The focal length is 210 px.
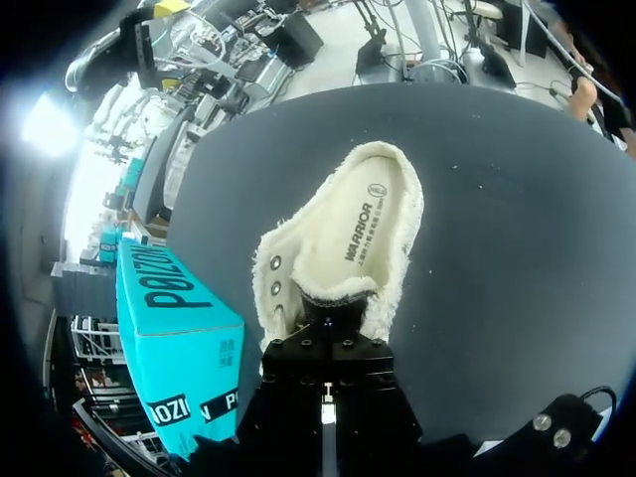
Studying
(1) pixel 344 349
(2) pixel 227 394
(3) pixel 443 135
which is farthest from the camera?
(2) pixel 227 394

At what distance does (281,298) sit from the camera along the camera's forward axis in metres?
0.15

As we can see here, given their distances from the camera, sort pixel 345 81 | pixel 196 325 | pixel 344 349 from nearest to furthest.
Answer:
pixel 344 349 < pixel 196 325 < pixel 345 81

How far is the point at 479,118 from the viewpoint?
152 millimetres

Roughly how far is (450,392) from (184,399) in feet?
1.02

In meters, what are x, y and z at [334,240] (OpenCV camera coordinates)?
(0.004, -0.005, 0.170)

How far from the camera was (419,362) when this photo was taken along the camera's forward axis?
157 mm

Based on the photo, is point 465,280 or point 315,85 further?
point 315,85

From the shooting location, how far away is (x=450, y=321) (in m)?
0.15

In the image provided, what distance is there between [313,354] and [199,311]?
229 mm

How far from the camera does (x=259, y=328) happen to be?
0.25m

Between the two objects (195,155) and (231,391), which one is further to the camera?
(195,155)

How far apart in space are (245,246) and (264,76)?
181.0 centimetres

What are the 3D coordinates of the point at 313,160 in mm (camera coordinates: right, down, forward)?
(-20, -108, 245)

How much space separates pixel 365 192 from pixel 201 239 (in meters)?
0.33

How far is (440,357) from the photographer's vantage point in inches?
5.83

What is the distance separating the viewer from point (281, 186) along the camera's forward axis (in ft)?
0.87

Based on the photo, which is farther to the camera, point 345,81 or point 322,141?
point 345,81

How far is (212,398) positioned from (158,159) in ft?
4.23

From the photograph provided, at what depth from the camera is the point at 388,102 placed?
0.21 m

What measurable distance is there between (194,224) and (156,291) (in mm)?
203

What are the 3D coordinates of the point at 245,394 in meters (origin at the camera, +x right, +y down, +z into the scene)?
(-0.130, 0.228, 0.250)

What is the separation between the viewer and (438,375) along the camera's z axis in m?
0.14
